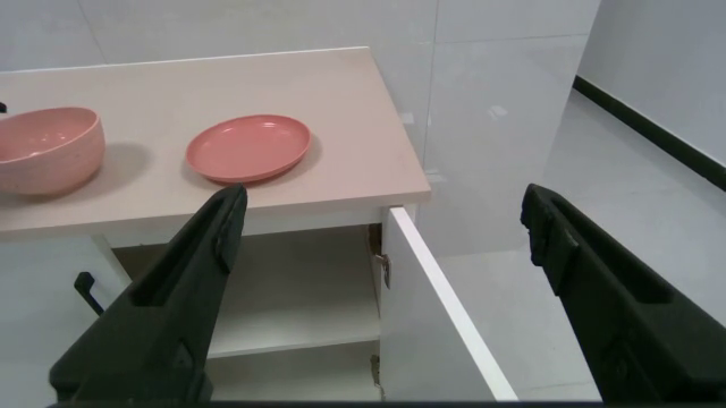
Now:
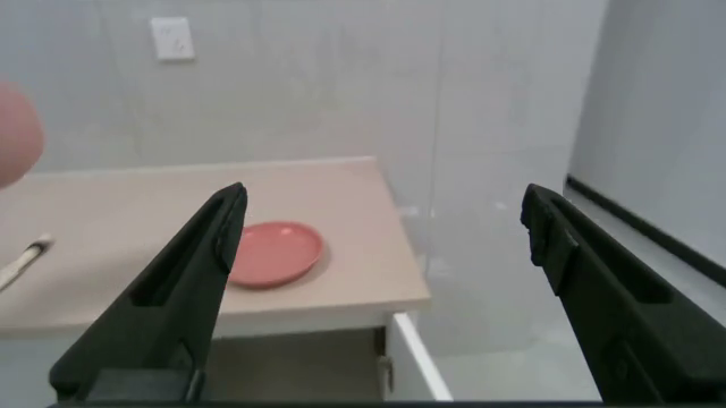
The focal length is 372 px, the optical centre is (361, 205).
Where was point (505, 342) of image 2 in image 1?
[497, 246]
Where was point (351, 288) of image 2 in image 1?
[343, 182]
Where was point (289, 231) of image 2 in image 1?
[272, 125]
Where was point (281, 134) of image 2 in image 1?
[260, 21]
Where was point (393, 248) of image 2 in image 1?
[389, 141]
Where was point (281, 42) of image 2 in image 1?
out of view
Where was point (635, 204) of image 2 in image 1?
[641, 107]
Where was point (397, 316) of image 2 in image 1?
[394, 211]
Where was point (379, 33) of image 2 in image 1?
out of view
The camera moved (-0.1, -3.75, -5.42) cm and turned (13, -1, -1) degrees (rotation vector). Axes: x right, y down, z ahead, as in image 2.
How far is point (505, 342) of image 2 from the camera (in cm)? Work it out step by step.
In image 1: (497, 246)
Lens distortion: small
Without the rotation = (497, 246) rotated by (-13, 1, 1) degrees = (510, 338)
Shift in x = 510 - 505 = 5 px, too small to triangulate
Depth by eye ≈ 144.0 cm
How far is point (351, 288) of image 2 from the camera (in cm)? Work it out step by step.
In image 1: (343, 182)
Lens distortion: small
Without the rotation = (343, 182) rotated by (-13, 1, 1) degrees = (349, 267)
Shift in y = 267 - 288 = -21 px
Pixels from centre = 267 - 205 = 62 px
Depth = (focal length × move down - pixels from centre × move ahead) / shift = (372 × (-3.75) - 62 × (-5.42)) / (-21) = (-1395 - (-336.04)) / (-21) = -1058.96 / (-21) = 50.4 cm
